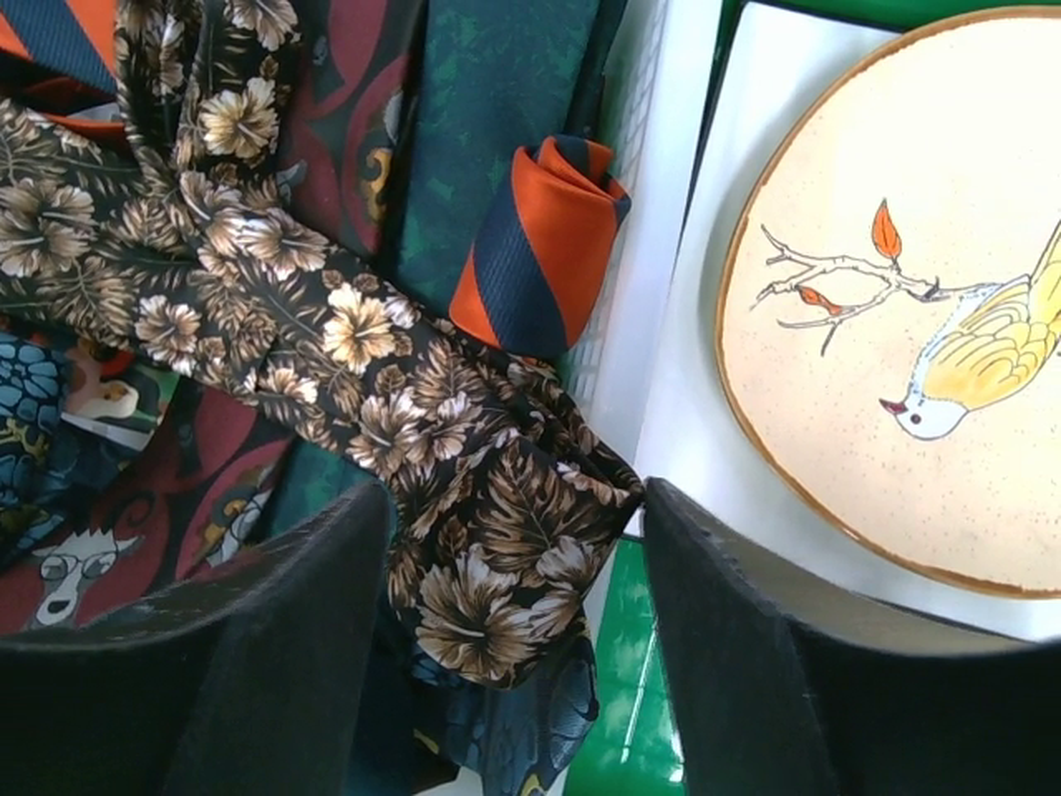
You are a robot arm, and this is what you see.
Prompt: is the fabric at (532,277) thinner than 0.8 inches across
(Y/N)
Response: N

